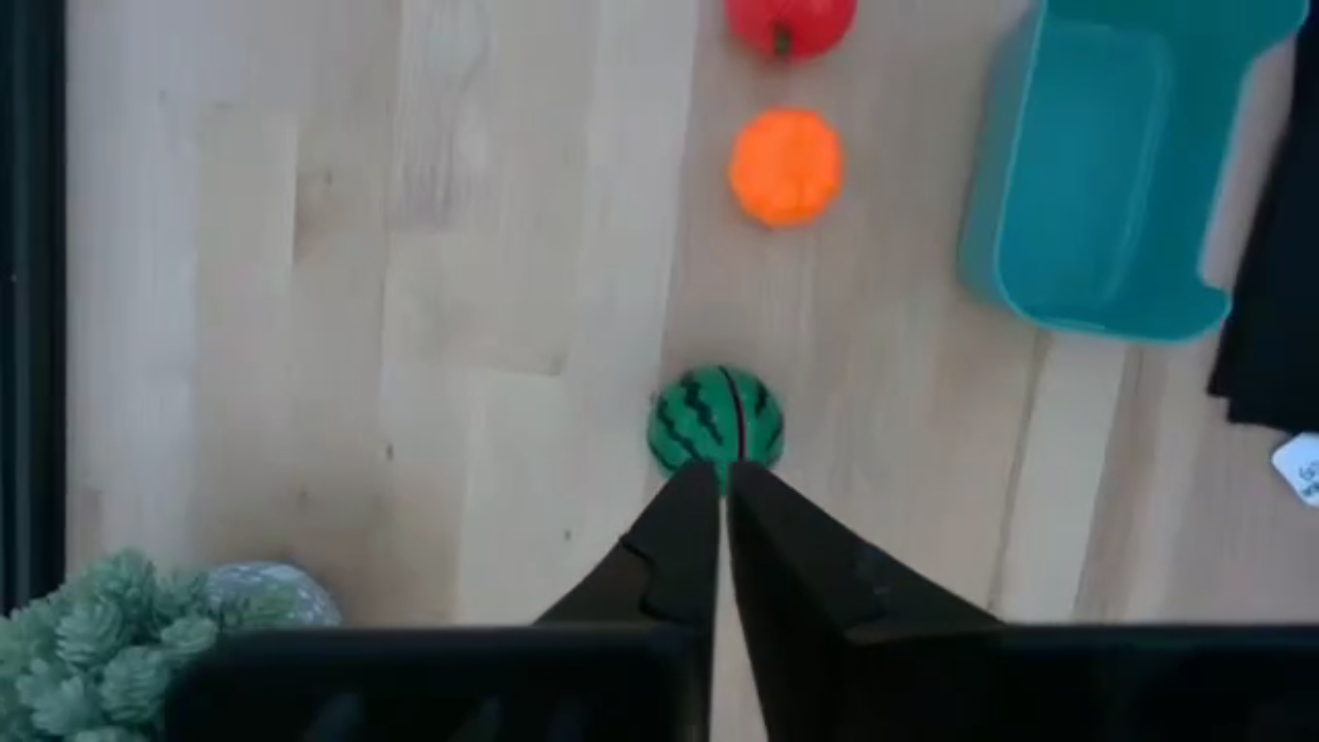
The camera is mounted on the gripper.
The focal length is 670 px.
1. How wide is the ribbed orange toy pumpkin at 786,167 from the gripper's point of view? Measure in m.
0.049 metres
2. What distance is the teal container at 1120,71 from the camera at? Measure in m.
0.317 metres
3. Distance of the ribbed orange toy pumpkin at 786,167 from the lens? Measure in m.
0.289 metres
